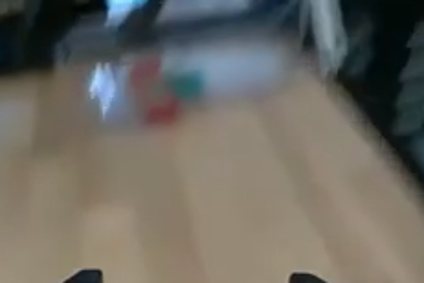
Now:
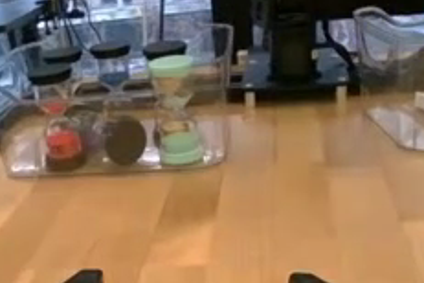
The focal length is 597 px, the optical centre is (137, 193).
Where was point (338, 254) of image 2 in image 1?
[24, 253]
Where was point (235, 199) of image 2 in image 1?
out of view
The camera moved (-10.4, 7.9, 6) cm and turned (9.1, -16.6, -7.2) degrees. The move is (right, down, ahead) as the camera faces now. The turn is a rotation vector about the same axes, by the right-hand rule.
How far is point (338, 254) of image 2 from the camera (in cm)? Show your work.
Same point in image 1: (24, 253)
Lens distortion: small
With the camera's turn undone = (24, 253) rotated by (-9.1, 16.6, 7.2) degrees = (185, 346)
Parallax in x = 185 − 338 = -153 px
Pixels from centre = 185 − 137 = 48 px
Depth = (focal length × move right − pixels from centre × move ahead) ÷ parallax = (597 × (-10.4) − 48 × 6) ÷ (-153) = (-6208.8 − 288) ÷ (-153) = -6496.8 ÷ (-153) = 42.5 cm
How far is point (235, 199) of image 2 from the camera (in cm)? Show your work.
Same point in image 1: out of view, so can't triangulate
Depth ≈ 51.6 cm
